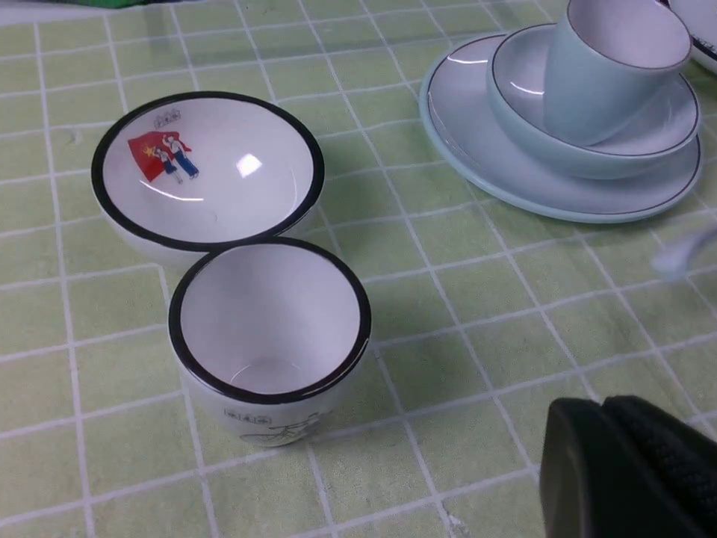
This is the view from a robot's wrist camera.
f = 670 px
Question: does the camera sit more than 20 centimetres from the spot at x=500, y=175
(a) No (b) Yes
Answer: b

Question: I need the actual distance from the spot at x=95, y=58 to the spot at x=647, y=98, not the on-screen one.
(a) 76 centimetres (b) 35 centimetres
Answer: b

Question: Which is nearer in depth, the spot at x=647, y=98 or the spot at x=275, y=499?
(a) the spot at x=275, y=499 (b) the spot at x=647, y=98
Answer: a

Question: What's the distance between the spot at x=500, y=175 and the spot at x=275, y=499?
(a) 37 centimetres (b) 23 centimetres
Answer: b

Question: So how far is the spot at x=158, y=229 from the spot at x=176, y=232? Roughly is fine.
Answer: 1 centimetre.

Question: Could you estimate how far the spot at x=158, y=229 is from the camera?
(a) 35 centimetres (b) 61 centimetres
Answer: a

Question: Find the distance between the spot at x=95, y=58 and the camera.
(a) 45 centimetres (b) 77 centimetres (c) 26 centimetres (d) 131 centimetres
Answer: a

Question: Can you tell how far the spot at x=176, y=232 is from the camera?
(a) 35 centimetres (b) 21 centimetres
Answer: a

